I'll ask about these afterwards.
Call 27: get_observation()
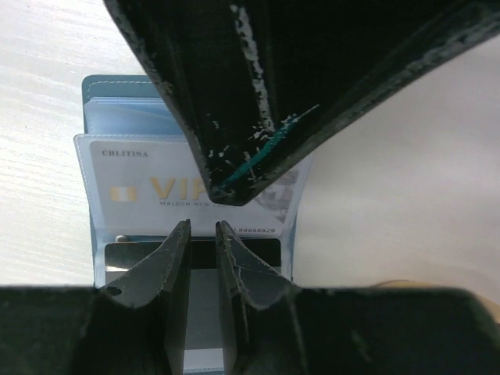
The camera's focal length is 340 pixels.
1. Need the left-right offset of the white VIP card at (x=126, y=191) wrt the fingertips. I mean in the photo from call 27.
Probably 3.0 cm left.
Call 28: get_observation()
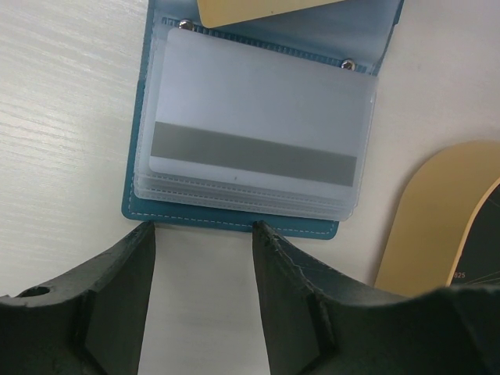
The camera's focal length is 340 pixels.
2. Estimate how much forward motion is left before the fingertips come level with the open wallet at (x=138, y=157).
Estimated 0.7 cm.
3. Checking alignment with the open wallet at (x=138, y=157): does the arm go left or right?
Left, as far as I can tell.
